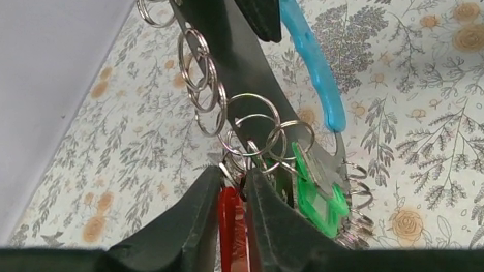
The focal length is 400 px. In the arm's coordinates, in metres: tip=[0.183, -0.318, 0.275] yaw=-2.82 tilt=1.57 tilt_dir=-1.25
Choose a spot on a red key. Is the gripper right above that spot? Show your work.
Red key: at (231, 203)
Going straight down, the gripper lands at: (231, 173)
Offset right in the image ≈ 0.005 m
Offset up in the image ≈ -0.017 m
Image right, in the arm's axes = (cos(yaw), sin(yaw)) = (cos(-2.82), sin(-2.82)) = (-0.949, -0.316)
Image up, in the arm's axes = (-sin(yaw), cos(yaw)) = (0.316, -0.949)
Move = offset right × image right + offset up × image up = 0.005 × (-0.949, -0.316) + (-0.017) × (0.316, -0.949) = (-0.010, 0.015) m
New position = tip + move = (0.183, -0.318) + (-0.010, 0.015) = (0.173, -0.303) m
Length of the move = √((-0.010)² + 0.015²) = 0.018 m
Lined up (within 0.02 m)? 0.018 < 0.02, so yes
